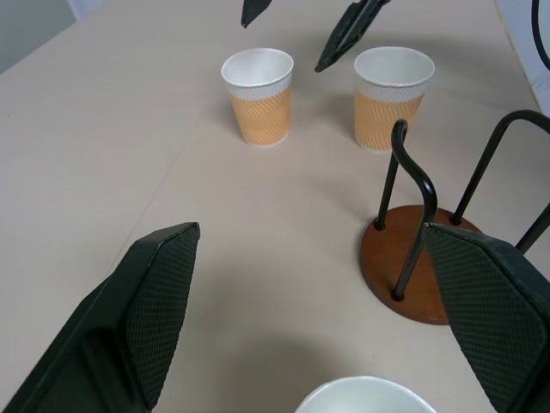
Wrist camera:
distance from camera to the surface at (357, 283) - 26.8 cm
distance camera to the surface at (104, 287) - 6.5 cm
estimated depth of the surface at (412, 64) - 32.6 cm
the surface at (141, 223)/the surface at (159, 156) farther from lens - The surface at (159, 156)
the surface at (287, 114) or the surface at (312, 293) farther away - The surface at (287, 114)
